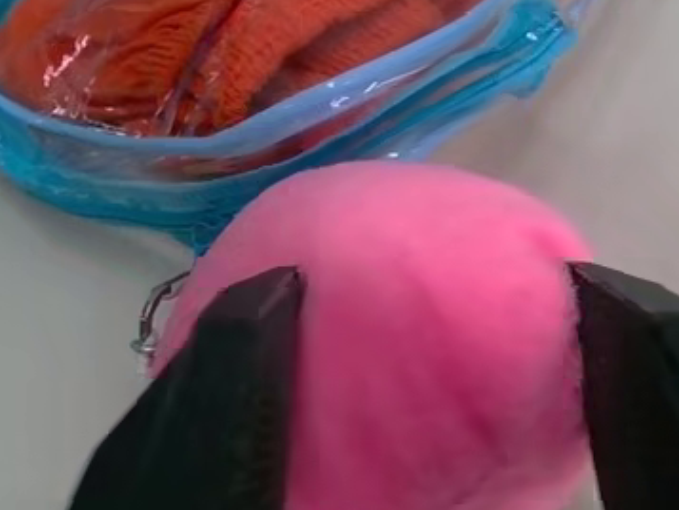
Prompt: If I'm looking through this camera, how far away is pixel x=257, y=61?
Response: Approximately 17.3 centimetres.

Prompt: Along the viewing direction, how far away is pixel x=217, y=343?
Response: Approximately 7.6 centimetres.

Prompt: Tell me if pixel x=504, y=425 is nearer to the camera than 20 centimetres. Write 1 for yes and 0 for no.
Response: 1

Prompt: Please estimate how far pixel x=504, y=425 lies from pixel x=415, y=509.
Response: Approximately 1.5 centimetres.

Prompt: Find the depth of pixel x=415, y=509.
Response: Approximately 9.0 centimetres.

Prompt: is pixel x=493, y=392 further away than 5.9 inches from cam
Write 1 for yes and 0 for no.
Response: 0

